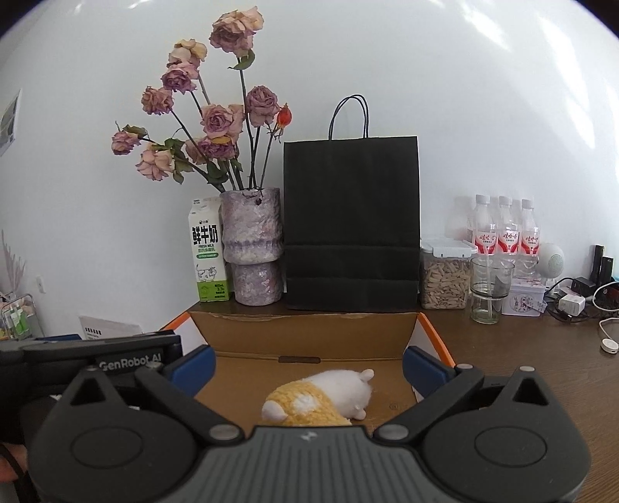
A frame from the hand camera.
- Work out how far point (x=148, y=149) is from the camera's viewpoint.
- 0.435 m
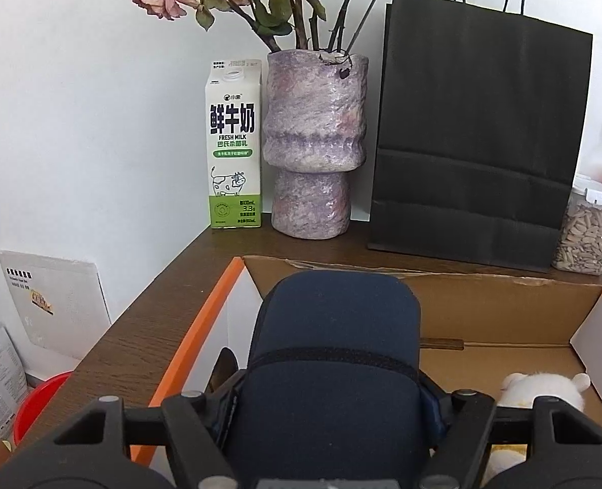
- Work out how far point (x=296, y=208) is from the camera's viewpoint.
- 0.493 m
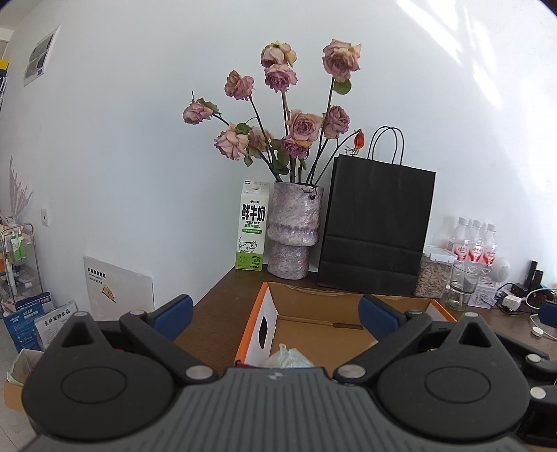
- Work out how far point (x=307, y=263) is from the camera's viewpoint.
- 0.687 m
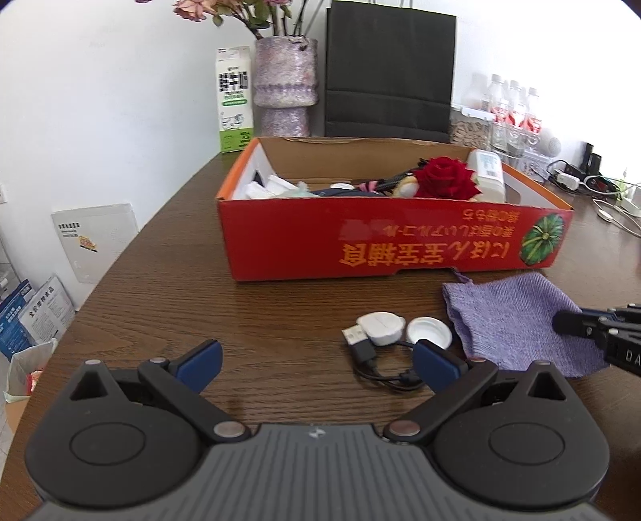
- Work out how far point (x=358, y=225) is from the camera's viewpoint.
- 0.209 m
